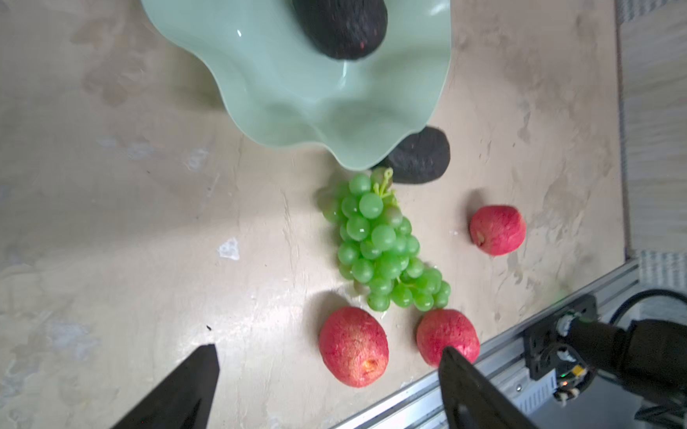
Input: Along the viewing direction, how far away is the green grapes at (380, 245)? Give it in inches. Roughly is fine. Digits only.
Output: 8
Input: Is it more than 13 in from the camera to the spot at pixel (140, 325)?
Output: Nope.
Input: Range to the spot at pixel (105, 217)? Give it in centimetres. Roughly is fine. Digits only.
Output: 17
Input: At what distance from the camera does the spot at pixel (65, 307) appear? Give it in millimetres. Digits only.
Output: 159
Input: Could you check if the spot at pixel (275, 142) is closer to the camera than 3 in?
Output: Nope.
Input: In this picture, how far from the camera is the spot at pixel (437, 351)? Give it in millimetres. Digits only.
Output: 260
